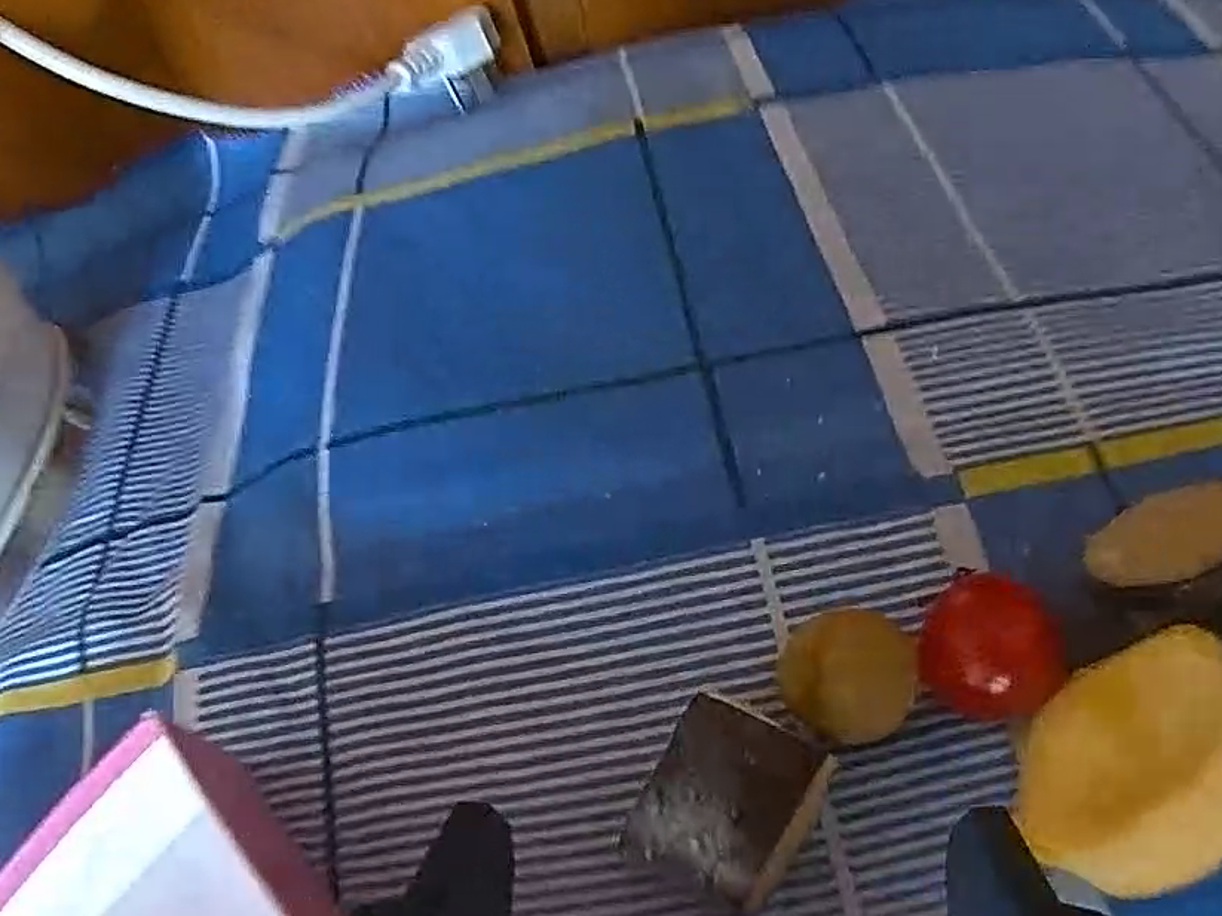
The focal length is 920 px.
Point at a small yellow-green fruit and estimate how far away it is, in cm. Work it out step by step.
Position in the image: (850, 673)
Edge pixels: (777, 681), (917, 673)
Size in pixels = sqrt((917 - 777)^2 + (681 - 673)^2) = 140 px
Actual size ≈ 2.4 cm
Depth = focal length * actual size / size in pixels = 920 * 2.4 / 140 = 15.8 cm
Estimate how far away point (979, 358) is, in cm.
20.4
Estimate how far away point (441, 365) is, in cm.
21.9
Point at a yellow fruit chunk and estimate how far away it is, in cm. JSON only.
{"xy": [1163, 762], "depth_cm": 12.5}
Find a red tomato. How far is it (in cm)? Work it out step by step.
Position in the image: (991, 645)
Edge pixels: (924, 615), (1061, 684)
Size in pixels = sqrt((1061 - 924)^2 + (684 - 615)^2) = 153 px
Actual size ≈ 2.7 cm
Depth = focal length * actual size / size in pixels = 920 * 2.7 / 153 = 16.2 cm
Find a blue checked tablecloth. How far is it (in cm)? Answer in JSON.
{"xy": [584, 376], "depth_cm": 21.2}
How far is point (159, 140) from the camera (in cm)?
28.9
